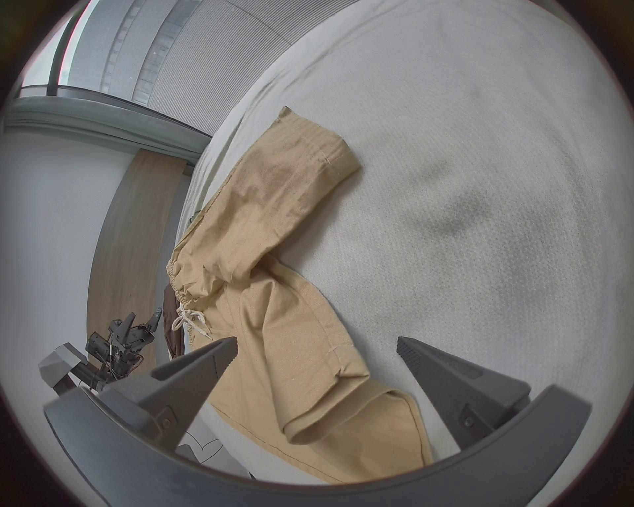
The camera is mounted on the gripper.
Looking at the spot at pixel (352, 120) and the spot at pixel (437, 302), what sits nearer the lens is the spot at pixel (437, 302).
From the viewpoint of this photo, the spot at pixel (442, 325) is 7 cm away.
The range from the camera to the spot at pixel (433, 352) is 6 cm.
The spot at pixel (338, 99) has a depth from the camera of 16 cm.
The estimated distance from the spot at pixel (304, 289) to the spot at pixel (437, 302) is 9 cm.
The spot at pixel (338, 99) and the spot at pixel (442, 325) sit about 24 cm from each other.
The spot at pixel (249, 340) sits 14 cm from the camera.
